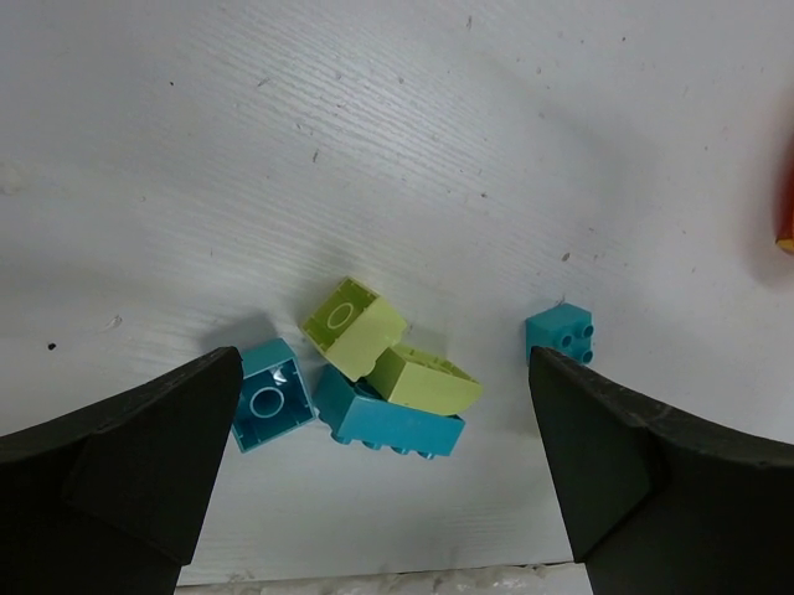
- To wedge a folded napkin into the gap between the small teal brick @ (563, 327) and the lime brick @ (356, 325), which side of the small teal brick @ (563, 327) should it go against, from the camera's view: left or right?
= left
- Which sits closer to the frame's left border: the lime brick @ (356, 325) or the small teal brick @ (563, 327)?
= the lime brick
